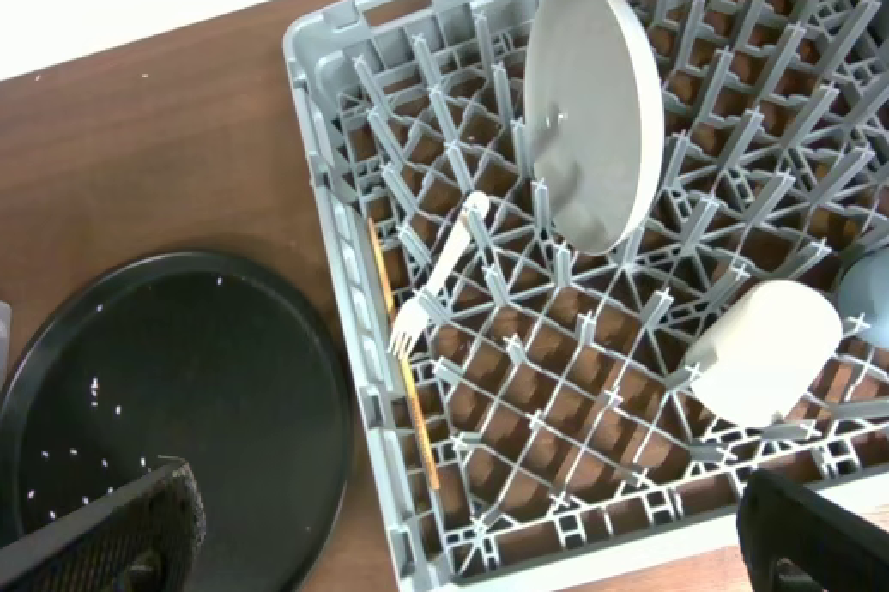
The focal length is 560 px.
Input: How far is the square grey plastic dishwasher rack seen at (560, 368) in front of your fingers, counting only the gripper's forward direction, in cm?
Output: 31.9cm
Input: How far is the white fork in front of your fingers, counting only the gripper's forward direction, in cm?
Output: 33.2cm
Input: How far is the round white plate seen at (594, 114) in front of your fingers, counting only the gripper's forward direction, in cm?
Output: 32.4cm
Input: What's the left-right and up-down distance between where the gripper is pointing and the round white plate, in cm?
Output: 8.8cm right / 2.5cm up
Input: left/right distance from the fingertips to the square grey plastic dishwasher rack
Report lengths in cm.
Output: 7.8cm right
